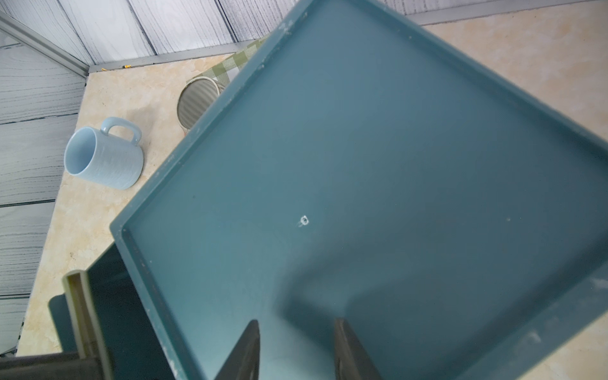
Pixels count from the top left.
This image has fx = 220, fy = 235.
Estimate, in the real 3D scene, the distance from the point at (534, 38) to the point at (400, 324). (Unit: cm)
40.6 centimeters
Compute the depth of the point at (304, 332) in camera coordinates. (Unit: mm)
95 millimeters
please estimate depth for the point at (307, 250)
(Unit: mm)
105 millimeters
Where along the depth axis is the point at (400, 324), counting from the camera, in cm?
8.5 centimeters
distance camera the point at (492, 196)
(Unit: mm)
89 millimeters
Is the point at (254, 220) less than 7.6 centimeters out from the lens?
no
